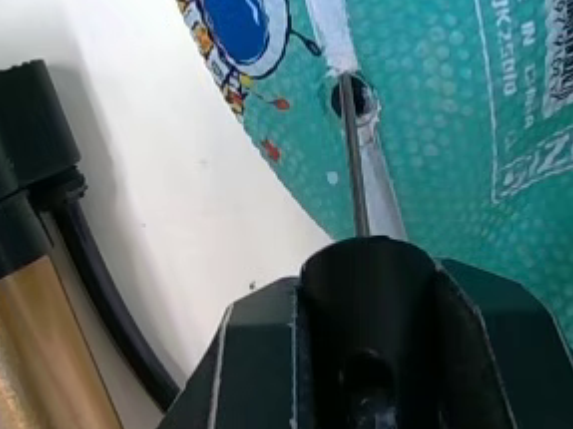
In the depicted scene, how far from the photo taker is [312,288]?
0.308 ft

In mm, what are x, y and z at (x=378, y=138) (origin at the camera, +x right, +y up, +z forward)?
(14, 11, 119)

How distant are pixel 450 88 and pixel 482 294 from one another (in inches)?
1.63

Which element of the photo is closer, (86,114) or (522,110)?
(522,110)

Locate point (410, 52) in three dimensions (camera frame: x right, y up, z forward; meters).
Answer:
(0.018, 0.023, 0.114)

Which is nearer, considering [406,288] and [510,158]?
[406,288]

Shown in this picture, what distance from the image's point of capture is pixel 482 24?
0.11 meters

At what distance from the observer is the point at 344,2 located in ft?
0.37

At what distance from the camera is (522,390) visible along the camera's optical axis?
6.8 centimetres

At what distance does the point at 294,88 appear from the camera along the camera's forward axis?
0.402 ft

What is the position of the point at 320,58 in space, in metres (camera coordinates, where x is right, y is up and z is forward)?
(0.005, 0.023, 0.117)

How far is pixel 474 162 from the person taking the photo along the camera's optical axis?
0.12m

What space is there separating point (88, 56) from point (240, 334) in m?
0.10

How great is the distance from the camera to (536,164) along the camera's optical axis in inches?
4.94

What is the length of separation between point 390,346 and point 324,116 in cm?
4.9

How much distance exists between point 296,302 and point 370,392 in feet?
0.04

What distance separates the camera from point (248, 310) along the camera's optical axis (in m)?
0.09

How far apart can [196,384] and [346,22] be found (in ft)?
0.20

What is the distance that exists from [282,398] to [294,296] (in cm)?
2.2

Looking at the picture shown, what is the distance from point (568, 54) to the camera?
0.12 metres
